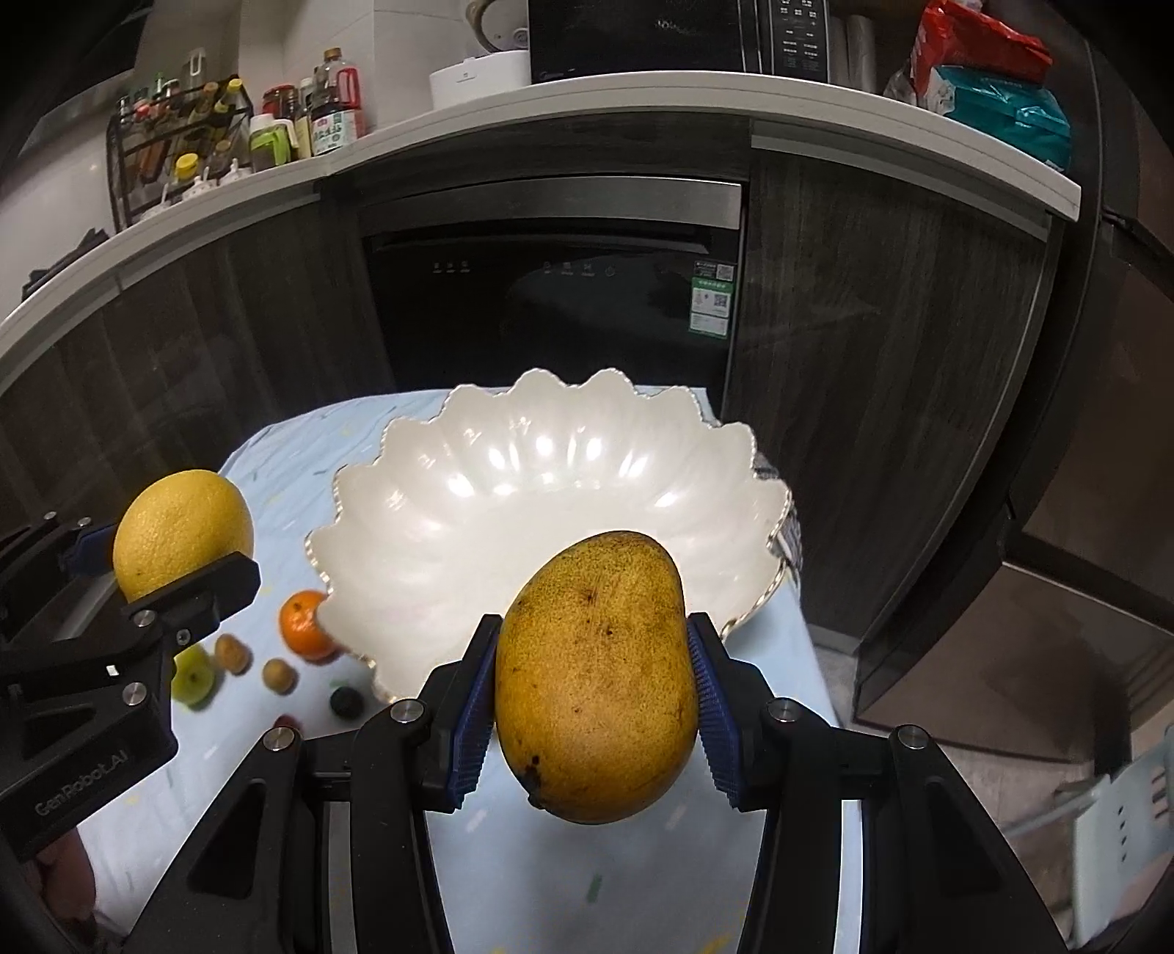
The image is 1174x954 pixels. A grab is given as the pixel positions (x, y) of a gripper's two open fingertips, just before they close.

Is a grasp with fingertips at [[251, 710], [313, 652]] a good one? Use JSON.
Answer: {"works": false, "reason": "blocked"}

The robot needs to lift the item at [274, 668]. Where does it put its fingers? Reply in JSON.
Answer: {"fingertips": [[258, 665], [308, 694]]}

